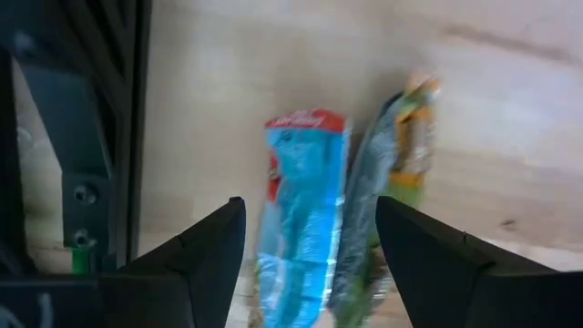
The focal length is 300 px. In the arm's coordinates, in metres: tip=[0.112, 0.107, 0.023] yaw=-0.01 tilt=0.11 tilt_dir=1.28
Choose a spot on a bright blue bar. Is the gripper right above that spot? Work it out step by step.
Bright blue bar: at (301, 210)
Where the gripper would land: (317, 208)
Error right in the image ≈ -0.006 m
Error up in the image ≈ -0.002 m
Image right, in the arm's axes = (cos(yaw), sin(yaw)) = (cos(-0.01), sin(-0.01)) = (1.000, -0.010)
Image up, in the arm's axes = (-sin(yaw), cos(yaw)) = (0.010, 1.000)
Move = error right · image right + error up · image up = -0.006 · (1.000, -0.010) + (-0.002) · (0.010, 1.000) = (-0.006, -0.002) m
Goal = tip + move = (0.112, 0.107) + (-0.006, -0.002) = (0.106, 0.105) m
Distance to move = √((-0.006)² + (-0.002)²) = 0.006 m
Lined up (within 0.02 m)? 0.006 < 0.02, so yes
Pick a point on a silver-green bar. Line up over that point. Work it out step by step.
Silver-green bar: at (387, 182)
Where the gripper would land: (317, 208)
Error right in the image ≈ 0.030 m
Error up in the image ≈ 0.006 m
Image right, in the arm's axes = (cos(yaw), sin(yaw)) = (cos(-0.01), sin(-0.01)) = (1.000, -0.010)
Image up, in the arm's axes = (-sin(yaw), cos(yaw)) = (0.010, 1.000)
Move = error right · image right + error up · image up = 0.030 · (1.000, -0.010) + 0.006 · (0.010, 1.000) = (0.030, 0.006) m
Goal = tip + move = (0.112, 0.107) + (0.030, 0.006) = (0.142, 0.113) m
Distance to move = √(0.030² + 0.006²) = 0.031 m
Lined up to begin with (within 0.02 m)? 0.031 ≥ 0.02, so no
